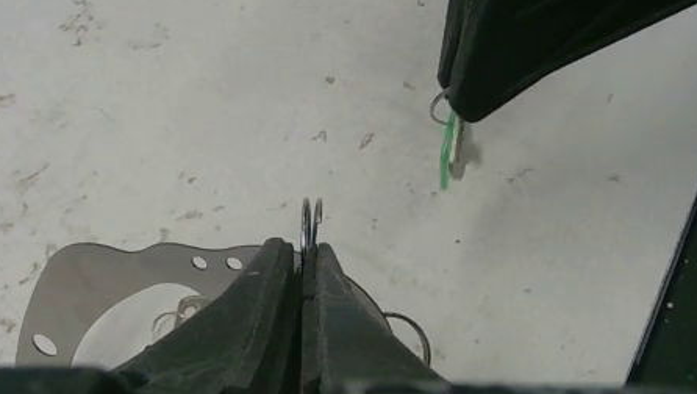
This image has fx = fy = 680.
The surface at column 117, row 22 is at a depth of 0.398 m.
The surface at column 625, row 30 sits 0.189 m from the camera.
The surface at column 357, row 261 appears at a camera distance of 0.322 m.
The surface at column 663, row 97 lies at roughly 0.365 m from the camera.
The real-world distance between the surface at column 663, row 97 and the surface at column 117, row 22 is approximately 0.313 m.
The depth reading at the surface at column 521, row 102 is 0.365 m.
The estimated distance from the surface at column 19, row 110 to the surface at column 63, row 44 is 0.050 m.
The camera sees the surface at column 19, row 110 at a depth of 0.369 m.
